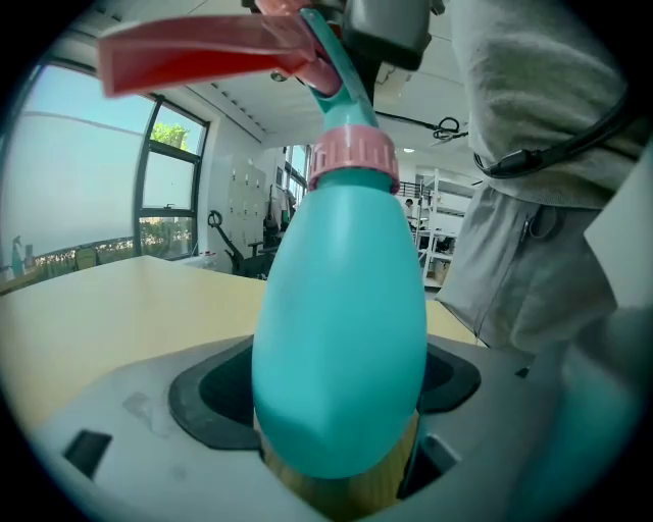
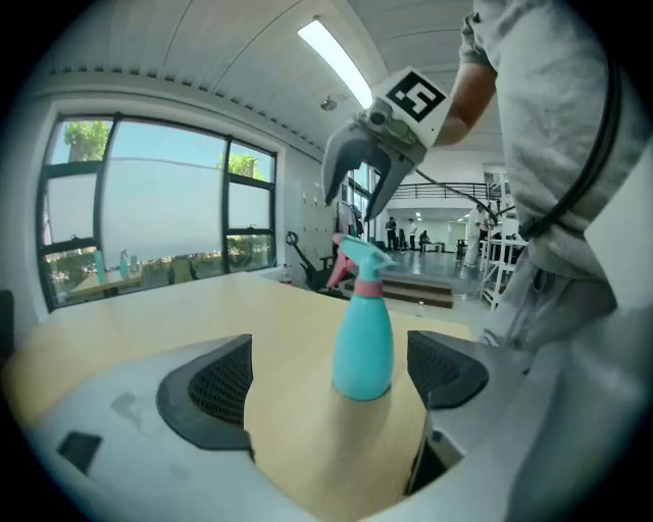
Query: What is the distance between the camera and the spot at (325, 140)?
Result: Looking through the camera, the spot at (325, 140) is about 2.72 m away.
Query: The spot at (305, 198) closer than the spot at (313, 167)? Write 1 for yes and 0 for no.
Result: 1
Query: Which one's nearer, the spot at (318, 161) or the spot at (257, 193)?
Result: Between the spot at (318, 161) and the spot at (257, 193), the lens is nearest to the spot at (257, 193).
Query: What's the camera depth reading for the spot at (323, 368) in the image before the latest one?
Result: The spot at (323, 368) in the image before the latest one lies at roughly 0.07 m from the camera.
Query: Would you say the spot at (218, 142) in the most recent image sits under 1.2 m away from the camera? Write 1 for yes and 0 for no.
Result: 0
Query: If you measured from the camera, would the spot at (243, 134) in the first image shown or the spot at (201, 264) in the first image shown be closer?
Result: Looking at the spot at (243, 134) in the first image shown and the spot at (201, 264) in the first image shown, the camera sits closer to the spot at (201, 264) in the first image shown.
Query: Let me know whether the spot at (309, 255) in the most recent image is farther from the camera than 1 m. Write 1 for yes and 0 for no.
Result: 1
